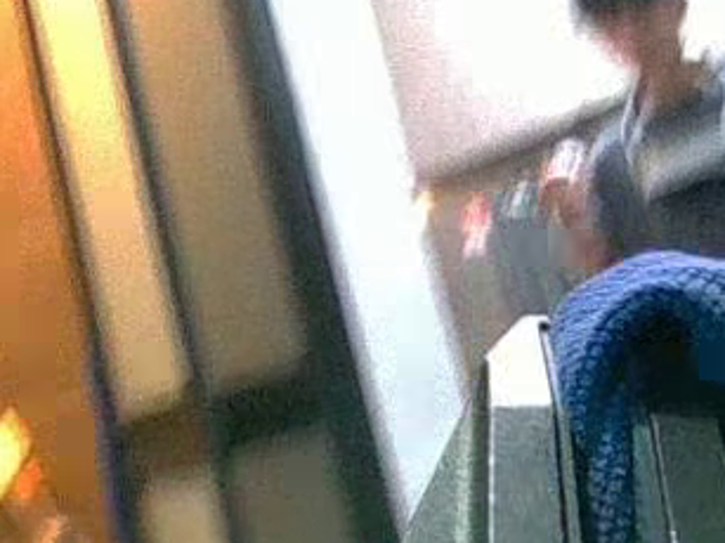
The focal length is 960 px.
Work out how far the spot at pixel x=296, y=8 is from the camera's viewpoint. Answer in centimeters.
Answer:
122.8 centimeters
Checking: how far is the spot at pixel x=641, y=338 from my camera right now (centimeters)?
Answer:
8.3 centimeters
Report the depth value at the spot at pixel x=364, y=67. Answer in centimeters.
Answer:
128.8 centimeters
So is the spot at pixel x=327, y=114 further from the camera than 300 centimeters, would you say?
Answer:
No
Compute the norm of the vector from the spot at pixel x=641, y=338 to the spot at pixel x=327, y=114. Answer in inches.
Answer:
45.4 inches
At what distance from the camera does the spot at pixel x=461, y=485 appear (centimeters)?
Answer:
8.1 centimeters
